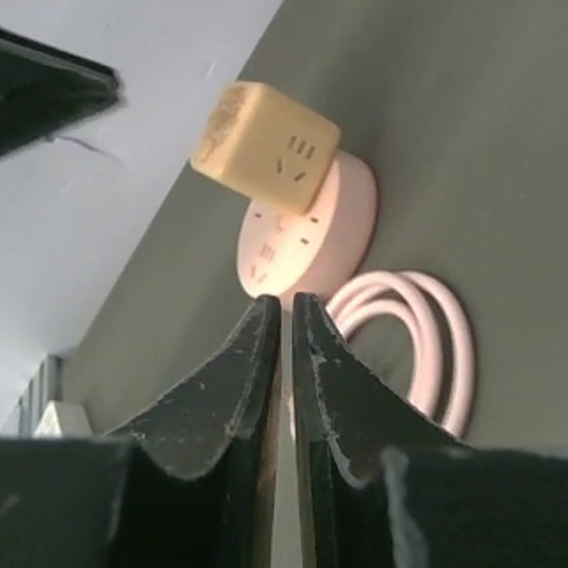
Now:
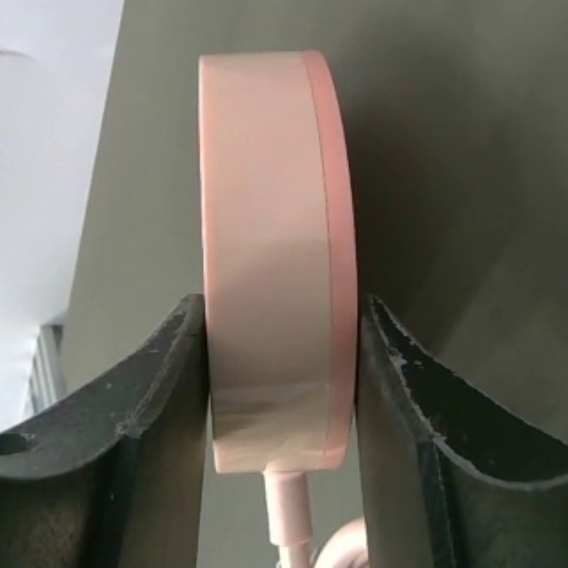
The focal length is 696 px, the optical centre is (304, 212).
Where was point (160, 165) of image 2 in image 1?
[196, 236]
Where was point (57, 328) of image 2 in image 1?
[60, 360]
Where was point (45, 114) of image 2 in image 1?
[115, 200]
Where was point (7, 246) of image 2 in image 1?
[51, 285]
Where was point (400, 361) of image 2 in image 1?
on the gripper
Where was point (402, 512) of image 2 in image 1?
on the gripper
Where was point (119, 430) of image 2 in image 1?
on the gripper
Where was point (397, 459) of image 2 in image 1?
on the gripper
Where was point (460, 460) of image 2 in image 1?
on the gripper
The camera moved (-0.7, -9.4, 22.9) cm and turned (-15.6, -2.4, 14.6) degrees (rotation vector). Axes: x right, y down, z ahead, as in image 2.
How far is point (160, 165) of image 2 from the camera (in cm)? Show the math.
In image 1: (196, 236)
Lens distortion: small
Corrected for the turn = (196, 236) rotated by (15.6, 2.4, -14.6) degrees = (209, 69)
Parallax in y = 69 - 165 = -96 px
Pixels from centre = 69 - 212 = -143 px
Depth = (focal length × move down - pixels from centre × move ahead) / parallax = (696 × (-9.4) - (-143) × 22.9) / (-96) = (-6542.4 - (-3274.7)) / (-96) = -3267.7 / (-96) = 34.0 cm
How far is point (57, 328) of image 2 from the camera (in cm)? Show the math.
In image 1: (60, 360)
Lens distortion: small
Corrected for the turn = (60, 360) rotated by (15.6, 2.4, -14.6) degrees = (119, 220)
Parallax in y = 220 - 328 = -108 px
Pixels from centre = 220 - 212 = 8 px
Depth = (focal length × move down - pixels from centre × move ahead) / parallax = (696 × (-9.4) - 8 × 22.9) / (-108) = (-6542.4 - 183.2) / (-108) = -6725.6 / (-108) = 62.3 cm
